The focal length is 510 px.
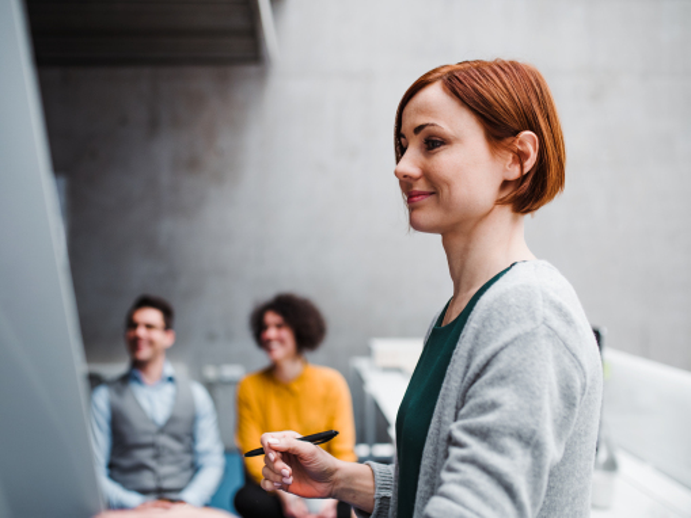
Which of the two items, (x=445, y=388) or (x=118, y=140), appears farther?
(x=118, y=140)

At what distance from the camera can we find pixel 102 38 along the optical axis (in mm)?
2814

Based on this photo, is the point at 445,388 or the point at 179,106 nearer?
the point at 445,388

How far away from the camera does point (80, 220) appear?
313 centimetres

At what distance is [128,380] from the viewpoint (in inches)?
82.2

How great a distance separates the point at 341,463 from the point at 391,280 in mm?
2600

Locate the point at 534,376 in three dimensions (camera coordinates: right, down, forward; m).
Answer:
(0.17, 0.11, 0.47)

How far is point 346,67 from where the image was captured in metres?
3.26

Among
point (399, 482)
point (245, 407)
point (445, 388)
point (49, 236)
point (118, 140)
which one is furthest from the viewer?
point (118, 140)

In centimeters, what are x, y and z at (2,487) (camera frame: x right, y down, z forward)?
(-36, 24, 52)

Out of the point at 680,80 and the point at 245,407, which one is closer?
the point at 245,407

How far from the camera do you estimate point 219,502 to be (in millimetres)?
2528

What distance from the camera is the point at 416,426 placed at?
0.59 meters

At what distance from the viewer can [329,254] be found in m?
3.29

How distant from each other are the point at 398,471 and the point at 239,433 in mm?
1574

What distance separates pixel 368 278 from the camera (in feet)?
10.9

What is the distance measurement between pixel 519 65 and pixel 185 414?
193 cm

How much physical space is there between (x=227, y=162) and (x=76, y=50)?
41.6 inches

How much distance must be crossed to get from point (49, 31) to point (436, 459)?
10.2 feet

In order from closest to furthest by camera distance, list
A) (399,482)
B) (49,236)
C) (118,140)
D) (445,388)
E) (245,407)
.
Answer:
(49,236), (445,388), (399,482), (245,407), (118,140)

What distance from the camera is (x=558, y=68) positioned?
3.35m

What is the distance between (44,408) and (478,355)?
0.42 m

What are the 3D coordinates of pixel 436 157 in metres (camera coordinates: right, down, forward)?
(0.11, -0.12, 0.60)
